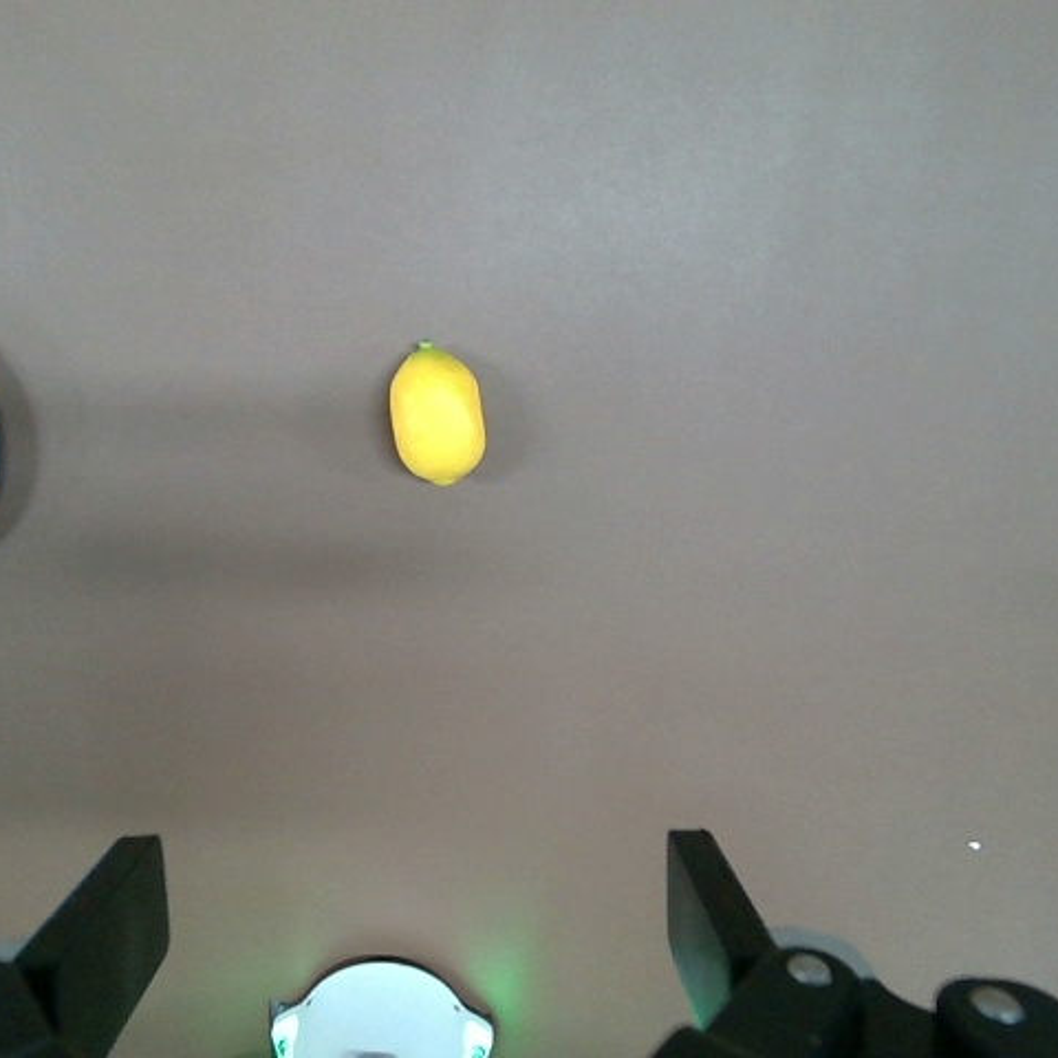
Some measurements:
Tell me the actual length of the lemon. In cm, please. Around 8.7 centimeters.
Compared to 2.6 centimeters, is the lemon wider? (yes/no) Yes.
